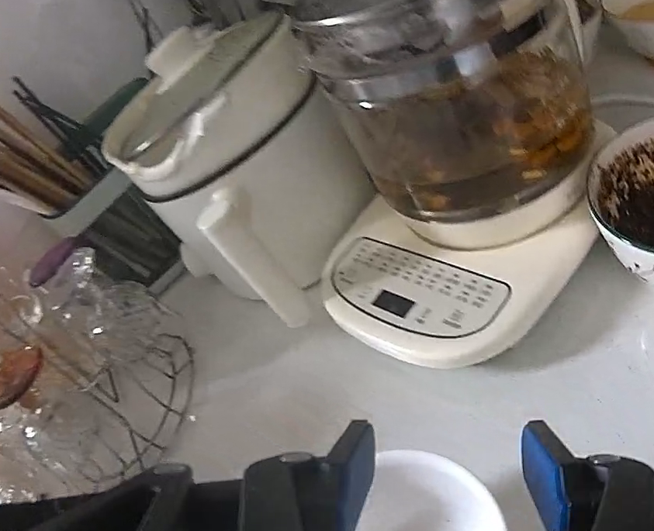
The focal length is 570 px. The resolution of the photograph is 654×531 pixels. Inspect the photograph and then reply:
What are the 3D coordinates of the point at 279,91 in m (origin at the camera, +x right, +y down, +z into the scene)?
(-0.035, -0.119, 0.383)

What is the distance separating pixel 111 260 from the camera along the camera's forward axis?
0.544 meters

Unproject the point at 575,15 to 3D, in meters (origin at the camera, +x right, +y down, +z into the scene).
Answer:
(0.145, -0.157, 0.303)

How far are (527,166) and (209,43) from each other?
24.9cm

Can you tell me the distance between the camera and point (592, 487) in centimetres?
8.6

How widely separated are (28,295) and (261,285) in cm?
23.0

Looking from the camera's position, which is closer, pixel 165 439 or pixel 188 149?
pixel 188 149

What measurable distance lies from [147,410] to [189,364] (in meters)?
0.055

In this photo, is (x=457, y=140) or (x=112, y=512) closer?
(x=112, y=512)

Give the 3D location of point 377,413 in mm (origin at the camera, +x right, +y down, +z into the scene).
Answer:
(30, 93, 354)

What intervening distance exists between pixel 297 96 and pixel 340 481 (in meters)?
0.337

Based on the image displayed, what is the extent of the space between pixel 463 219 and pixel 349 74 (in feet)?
0.362

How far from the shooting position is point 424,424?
1.083ft

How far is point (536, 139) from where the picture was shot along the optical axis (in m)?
0.294

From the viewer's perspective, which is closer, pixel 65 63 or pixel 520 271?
pixel 520 271

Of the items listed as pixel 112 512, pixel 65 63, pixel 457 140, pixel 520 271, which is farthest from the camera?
pixel 65 63

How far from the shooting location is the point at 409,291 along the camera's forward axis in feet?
1.177

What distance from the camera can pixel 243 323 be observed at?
483 mm

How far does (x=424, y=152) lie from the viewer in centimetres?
30.6

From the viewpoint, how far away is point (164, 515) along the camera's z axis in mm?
78

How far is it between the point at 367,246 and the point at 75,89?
0.380 meters

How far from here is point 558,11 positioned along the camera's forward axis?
27.1cm

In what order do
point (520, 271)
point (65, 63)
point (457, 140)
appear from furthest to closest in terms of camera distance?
1. point (65, 63)
2. point (520, 271)
3. point (457, 140)
